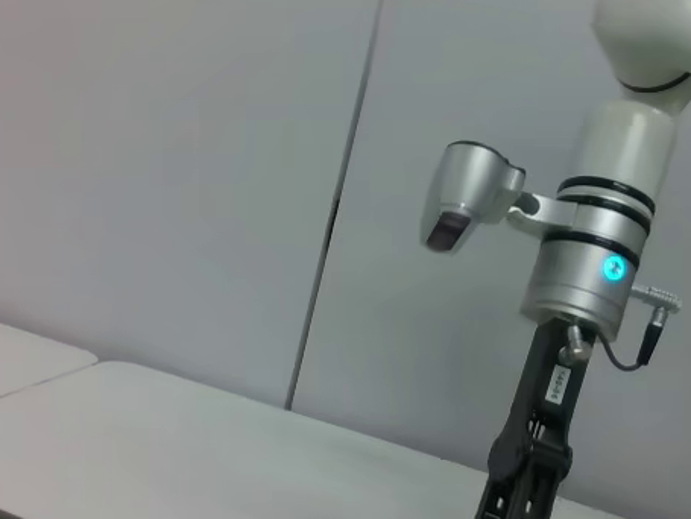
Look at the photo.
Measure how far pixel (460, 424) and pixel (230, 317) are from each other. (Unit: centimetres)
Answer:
about 23.1 cm
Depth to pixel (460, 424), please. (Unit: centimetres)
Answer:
about 81.0 cm
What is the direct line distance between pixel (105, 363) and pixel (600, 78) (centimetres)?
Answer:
about 50.1 cm
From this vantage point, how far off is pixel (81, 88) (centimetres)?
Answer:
about 85.9 cm
